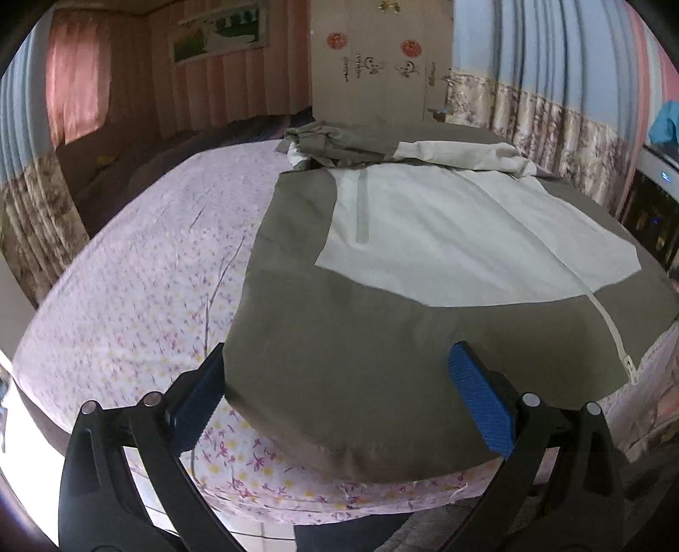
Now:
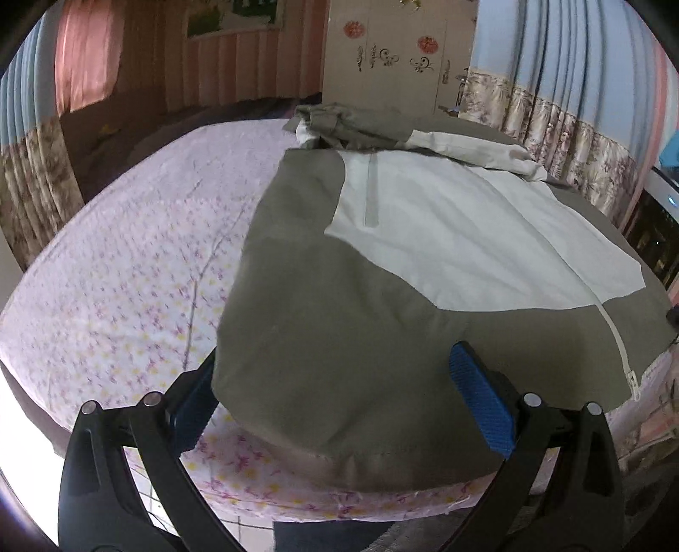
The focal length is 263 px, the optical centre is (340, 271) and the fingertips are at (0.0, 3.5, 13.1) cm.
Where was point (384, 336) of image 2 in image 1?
[380, 342]
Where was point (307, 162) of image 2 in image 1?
[300, 185]
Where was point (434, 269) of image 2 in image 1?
[421, 279]
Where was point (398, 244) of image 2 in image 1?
[388, 258]
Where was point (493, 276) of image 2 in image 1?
[482, 278]
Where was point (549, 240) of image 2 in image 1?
[539, 236]
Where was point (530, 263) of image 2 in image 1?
[518, 262]
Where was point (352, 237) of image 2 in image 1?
[344, 255]
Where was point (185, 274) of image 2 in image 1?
[196, 301]
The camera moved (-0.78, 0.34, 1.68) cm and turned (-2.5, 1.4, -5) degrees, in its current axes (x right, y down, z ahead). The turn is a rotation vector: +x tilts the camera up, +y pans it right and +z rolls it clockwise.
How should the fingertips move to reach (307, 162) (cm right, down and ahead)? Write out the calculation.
In image 1: (300, 185)
Lens distortion: small
Corrected for the turn = (300, 185) rotated by (2.5, -1.4, 5) degrees = (301, 168)
Parallax in x = 301 - 307 = -6 px, too small to triangulate
Depth by eye ≈ 28.4 cm
Right of the camera ≈ -3.8 cm
Down from the camera ≈ -12.6 cm
Offset = (right, down, depth) - fingertips = (-3.8, -12.6, 28.4) - (0.0, 3.5, 13.1) = (-3.8, -16.1, 15.3) cm
If I closed now, would that point be between the fingertips? no
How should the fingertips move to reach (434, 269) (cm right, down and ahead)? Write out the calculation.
In image 1: (421, 279)
Lens distortion: small
Corrected for the turn = (421, 279) rotated by (2.5, -1.4, 5) degrees = (413, 274)
Parallax in x = 413 - 434 = -21 px
Pixels from centre = 413 - 340 = 73 px
Depth = (focal length × move right - pixels from centre × move ahead) / parallax = (263 × (-0.78) - 73 × 1.68) / (-21) = (-205.14 - 122.64) / (-21) = -327.78 / (-21) = 15.6 cm
Right of the camera ≈ 5.9 cm
Down from the camera ≈ -0.1 cm
Offset = (right, down, depth) - fingertips = (5.9, -0.1, 15.6) - (0.0, 3.5, 13.1) = (5.9, -3.6, 2.5) cm
If I closed now, would that point be between the fingertips? no
